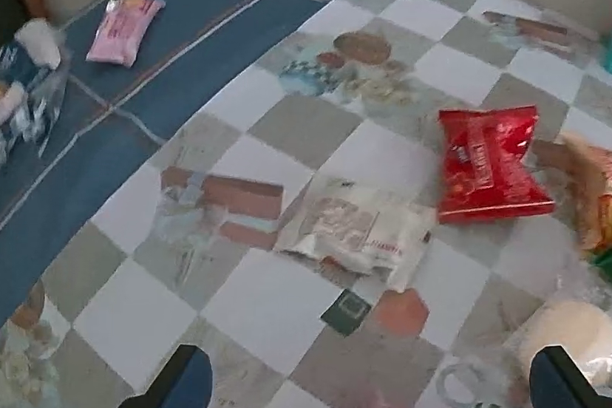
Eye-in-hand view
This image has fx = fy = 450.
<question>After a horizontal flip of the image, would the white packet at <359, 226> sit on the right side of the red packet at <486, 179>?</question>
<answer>Yes</answer>
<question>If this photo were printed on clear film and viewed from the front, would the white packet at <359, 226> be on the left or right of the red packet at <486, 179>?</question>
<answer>Left</answer>
